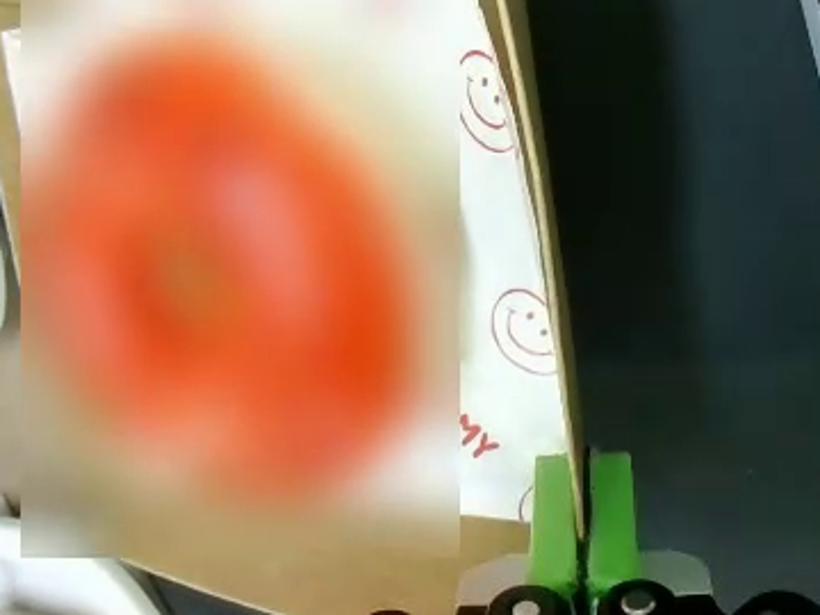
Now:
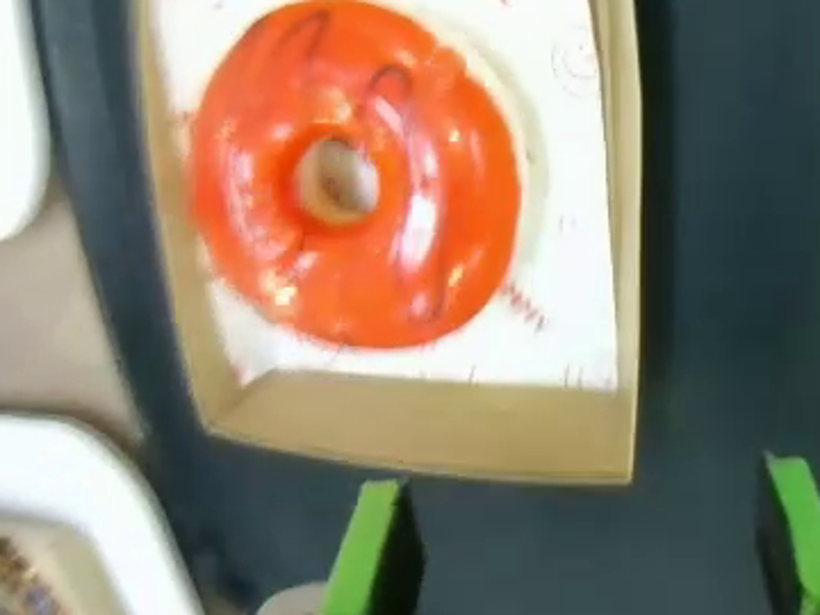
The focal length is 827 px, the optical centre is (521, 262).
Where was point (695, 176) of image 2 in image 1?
[639, 233]
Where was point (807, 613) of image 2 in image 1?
on the gripper
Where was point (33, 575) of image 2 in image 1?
out of view
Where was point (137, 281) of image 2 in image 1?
hidden
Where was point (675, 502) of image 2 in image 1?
hidden
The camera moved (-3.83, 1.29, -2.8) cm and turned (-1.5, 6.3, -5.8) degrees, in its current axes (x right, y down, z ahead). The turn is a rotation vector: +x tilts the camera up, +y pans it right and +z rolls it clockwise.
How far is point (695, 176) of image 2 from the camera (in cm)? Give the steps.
Match in image 1: (639, 233)
Lens distortion: small
With the camera's turn undone = (639, 233) rotated by (1.5, -6.3, 5.8) degrees = (551, 219)
Shift in x = 551 - 695 = -144 px
Pixels from centre = 551 - 521 = 30 px
Depth = (focal length * move right - pixels from centre * move ahead) / shift = (827 * (-3.83) - 30 * (-2.8)) / (-144) = (-3167.41 - (-84)) / (-144) = -3083.41 / (-144) = 21.4 cm
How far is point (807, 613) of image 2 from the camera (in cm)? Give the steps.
Match in image 1: it moves with the camera, so can't triangulate
Depth by eye ~ 9.7 cm
